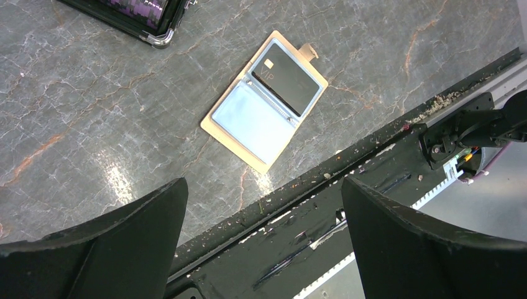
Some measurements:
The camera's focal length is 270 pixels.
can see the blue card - Yep.
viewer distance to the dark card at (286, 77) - 35 cm.
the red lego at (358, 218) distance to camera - No red lego in view.
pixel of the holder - (209, 124)
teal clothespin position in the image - Not in frame.
